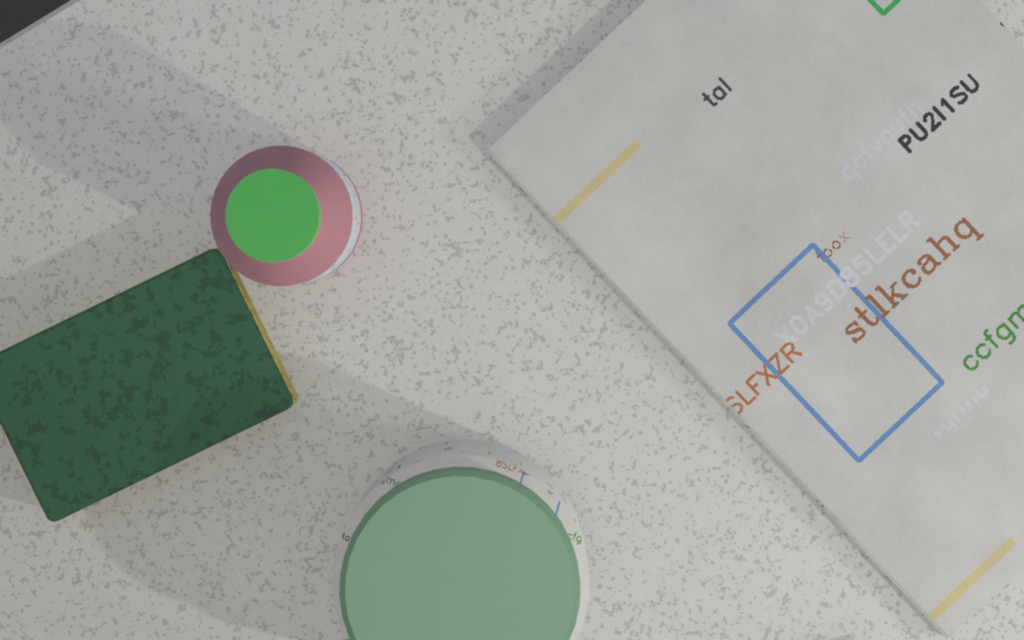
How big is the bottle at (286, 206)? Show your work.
True size ≈ 4.6 cm
Edges: (286, 146), (286, 286)
Size in the image = 286 − 146 = 140 px
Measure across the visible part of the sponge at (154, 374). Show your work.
True size ≈ 9.7 cm
Edges: (11, 444), (261, 322)
Size in the image = √((261 − 11)² + (444 − 322)²) = 278 px
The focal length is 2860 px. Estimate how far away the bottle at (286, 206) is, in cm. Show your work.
Distance from the camera = focal length × true size / size in the image = 2860 × 4.6 / 140 = 94.0 cm
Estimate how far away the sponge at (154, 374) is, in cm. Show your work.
Distance from the camera = focal length × true size / size in the image = 2860 × 9.7 / 278 = 99.8 cm
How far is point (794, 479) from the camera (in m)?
1.022
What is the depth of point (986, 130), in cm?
100.9
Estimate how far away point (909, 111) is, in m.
1.009
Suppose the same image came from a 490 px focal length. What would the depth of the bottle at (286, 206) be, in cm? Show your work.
Distance from the camera = focal length × true size / size in the image = 490 × 4.6 / 140 = 16.1 cm
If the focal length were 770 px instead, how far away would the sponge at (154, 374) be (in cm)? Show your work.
Distance from the camera = focal length × true size / size in the image = 770 × 9.7 / 278 = 26.9 cm
